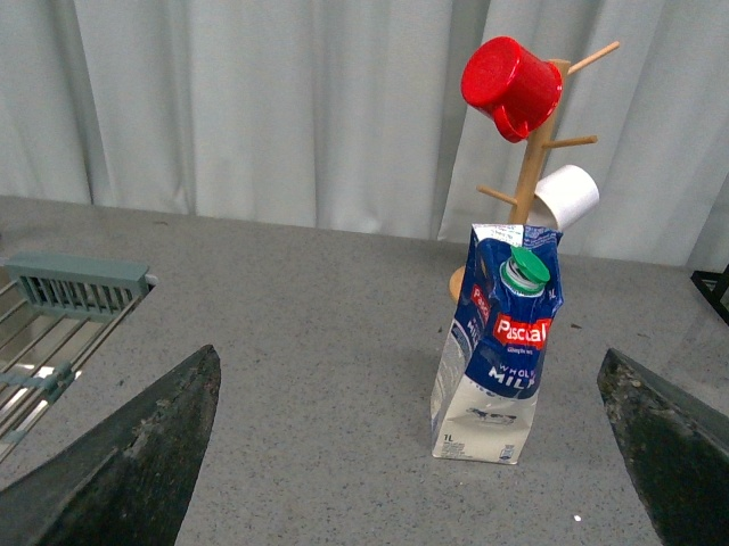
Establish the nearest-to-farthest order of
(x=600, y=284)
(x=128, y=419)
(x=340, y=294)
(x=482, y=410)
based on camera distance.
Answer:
(x=128, y=419), (x=482, y=410), (x=340, y=294), (x=600, y=284)

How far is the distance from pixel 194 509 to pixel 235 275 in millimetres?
326

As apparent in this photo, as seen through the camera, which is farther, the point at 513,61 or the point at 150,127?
the point at 150,127

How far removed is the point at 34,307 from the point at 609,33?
0.827m

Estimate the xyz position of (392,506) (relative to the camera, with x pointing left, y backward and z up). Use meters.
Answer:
(-0.022, -0.359, -0.180)

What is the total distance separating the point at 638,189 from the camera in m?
0.651

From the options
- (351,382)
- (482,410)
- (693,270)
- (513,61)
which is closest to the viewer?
(482,410)

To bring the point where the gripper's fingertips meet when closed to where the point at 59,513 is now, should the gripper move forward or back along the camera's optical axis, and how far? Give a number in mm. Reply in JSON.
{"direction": "back", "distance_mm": 45}

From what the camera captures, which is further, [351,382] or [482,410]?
[351,382]

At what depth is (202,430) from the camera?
3.53 inches

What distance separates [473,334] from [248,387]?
23.3 cm

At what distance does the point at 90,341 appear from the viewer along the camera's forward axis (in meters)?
0.538

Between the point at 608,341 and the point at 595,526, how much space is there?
0.251m

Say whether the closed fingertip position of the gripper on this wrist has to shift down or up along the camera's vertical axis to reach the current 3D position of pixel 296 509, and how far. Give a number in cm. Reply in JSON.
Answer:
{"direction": "down", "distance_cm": 16.0}

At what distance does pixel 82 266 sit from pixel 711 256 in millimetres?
926

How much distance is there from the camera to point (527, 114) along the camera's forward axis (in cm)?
42.4

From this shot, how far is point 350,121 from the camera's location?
0.646 m

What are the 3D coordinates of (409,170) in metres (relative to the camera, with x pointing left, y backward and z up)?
(-0.067, -0.668, 0.162)

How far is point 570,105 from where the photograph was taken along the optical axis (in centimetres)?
57.8

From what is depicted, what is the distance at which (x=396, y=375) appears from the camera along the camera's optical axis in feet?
1.568

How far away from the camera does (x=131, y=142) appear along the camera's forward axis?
690 mm

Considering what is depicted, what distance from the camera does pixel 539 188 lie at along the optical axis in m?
0.523

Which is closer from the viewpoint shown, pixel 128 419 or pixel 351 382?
pixel 128 419

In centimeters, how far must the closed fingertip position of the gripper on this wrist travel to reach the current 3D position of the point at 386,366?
39.4

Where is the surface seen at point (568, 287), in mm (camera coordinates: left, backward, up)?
(-289, -640, -10)

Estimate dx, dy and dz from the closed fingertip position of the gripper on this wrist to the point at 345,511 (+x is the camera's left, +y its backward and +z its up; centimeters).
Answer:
(2.5, -25.2, -16.2)

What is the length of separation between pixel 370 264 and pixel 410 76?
258 mm
